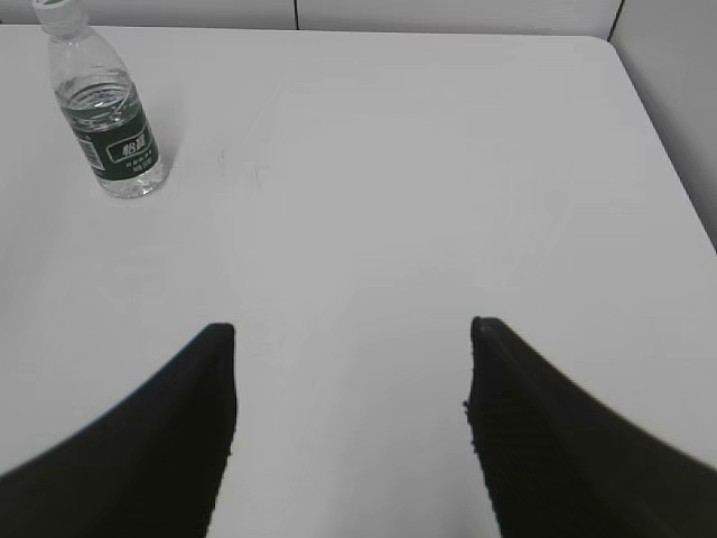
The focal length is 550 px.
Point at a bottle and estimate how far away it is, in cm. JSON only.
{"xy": [110, 124], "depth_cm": 42.1}
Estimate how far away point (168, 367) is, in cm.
9.6
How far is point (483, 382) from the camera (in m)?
0.11
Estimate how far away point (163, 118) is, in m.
0.57
